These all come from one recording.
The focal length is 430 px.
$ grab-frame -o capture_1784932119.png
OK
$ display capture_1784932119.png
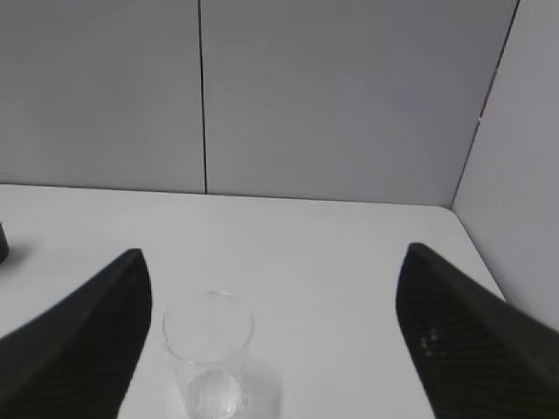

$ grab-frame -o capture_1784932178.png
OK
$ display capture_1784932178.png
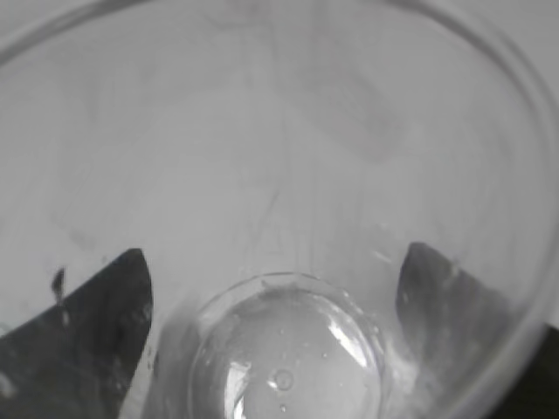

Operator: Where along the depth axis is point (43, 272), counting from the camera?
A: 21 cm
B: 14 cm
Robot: B
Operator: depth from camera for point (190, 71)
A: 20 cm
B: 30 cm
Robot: A
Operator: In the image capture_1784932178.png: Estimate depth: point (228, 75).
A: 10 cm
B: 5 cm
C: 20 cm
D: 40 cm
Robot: C
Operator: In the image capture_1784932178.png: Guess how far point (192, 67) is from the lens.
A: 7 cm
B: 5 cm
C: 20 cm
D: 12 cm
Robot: C
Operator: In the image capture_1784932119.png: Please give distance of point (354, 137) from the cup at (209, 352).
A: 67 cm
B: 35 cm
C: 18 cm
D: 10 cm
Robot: B
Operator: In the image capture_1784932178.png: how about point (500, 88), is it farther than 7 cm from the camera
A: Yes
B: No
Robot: A
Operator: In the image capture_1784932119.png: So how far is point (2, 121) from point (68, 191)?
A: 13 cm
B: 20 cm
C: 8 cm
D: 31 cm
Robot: A
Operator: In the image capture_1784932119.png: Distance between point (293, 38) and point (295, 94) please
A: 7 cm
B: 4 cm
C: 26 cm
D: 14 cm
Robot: A
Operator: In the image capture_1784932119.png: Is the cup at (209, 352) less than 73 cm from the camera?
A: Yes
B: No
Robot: A
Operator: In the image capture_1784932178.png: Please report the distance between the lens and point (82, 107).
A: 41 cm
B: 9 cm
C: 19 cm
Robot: C
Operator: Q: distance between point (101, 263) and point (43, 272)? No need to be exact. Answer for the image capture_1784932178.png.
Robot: 2 cm.
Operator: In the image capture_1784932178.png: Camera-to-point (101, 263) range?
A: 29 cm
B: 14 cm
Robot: B
